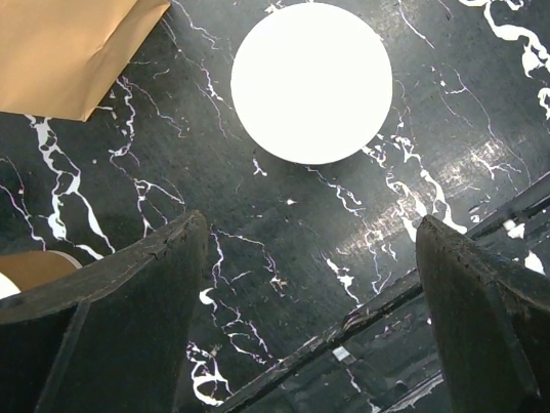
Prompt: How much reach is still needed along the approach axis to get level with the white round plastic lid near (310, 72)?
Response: 11.4 centimeters

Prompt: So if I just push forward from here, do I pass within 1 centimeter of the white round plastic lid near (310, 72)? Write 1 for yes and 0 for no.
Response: 0

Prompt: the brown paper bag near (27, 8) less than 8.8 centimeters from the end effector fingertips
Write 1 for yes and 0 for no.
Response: 0

